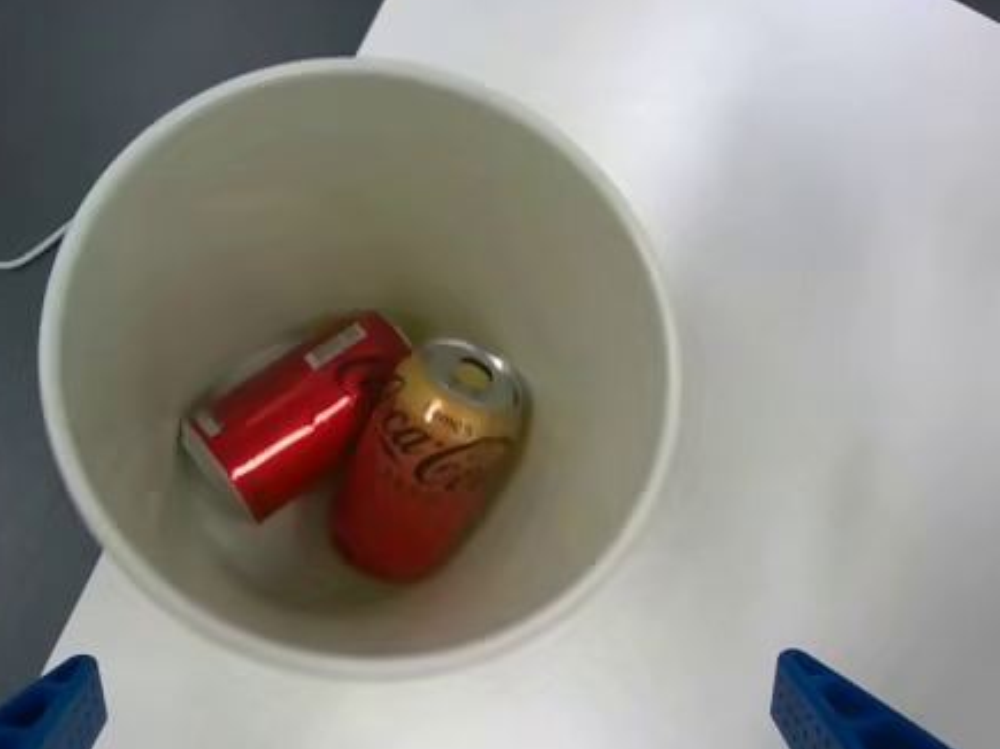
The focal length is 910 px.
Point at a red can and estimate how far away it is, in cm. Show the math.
Position in the image: (286, 423)
Edges: (212, 476), (407, 346)
Span in pixels = √((407 − 212)² + (476 − 346)²) = 234 px
Real span ≈ 11.6 cm
Distance from the camera = focal length × real span ÷ span in pixels = 910 × 11.6 ÷ 234 = 45.1 cm
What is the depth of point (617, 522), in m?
0.311
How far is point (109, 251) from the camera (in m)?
0.301
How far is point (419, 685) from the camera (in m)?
0.501
